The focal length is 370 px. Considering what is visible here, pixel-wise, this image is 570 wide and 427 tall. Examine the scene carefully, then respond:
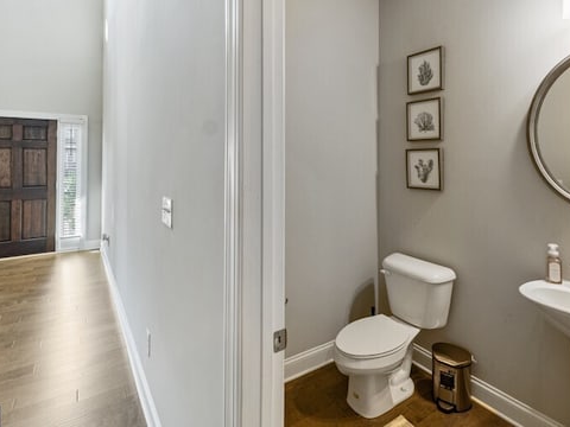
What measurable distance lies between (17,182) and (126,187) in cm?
363

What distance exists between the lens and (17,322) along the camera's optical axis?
10.7 ft

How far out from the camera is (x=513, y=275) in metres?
1.82

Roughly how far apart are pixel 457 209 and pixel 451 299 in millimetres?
545

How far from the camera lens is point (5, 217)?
18.0ft

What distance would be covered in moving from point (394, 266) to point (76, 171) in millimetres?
5497

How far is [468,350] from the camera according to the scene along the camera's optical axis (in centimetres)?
205

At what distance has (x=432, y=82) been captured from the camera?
216cm

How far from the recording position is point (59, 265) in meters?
5.15

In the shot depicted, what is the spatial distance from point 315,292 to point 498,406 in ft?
3.98

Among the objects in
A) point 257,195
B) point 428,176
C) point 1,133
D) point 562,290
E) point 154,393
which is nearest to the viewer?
point 257,195

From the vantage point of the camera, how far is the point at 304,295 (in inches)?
93.8

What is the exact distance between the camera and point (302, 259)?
236 centimetres

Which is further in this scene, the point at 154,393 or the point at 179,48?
the point at 154,393

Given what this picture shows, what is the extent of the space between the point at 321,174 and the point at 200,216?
140 cm

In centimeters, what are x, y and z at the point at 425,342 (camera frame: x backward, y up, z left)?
(-231, -84, -92)

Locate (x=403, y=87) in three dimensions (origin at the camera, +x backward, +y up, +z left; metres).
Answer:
(-2.39, 0.85, -0.80)

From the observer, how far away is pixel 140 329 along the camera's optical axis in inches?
90.6

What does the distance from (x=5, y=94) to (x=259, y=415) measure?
247 inches

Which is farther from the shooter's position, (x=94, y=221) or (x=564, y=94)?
(x=94, y=221)

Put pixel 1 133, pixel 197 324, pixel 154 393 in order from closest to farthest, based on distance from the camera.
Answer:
pixel 197 324
pixel 154 393
pixel 1 133

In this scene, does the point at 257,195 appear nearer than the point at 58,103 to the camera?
Yes

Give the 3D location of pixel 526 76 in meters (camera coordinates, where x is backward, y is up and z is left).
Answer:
(-1.72, 0.68, -1.20)
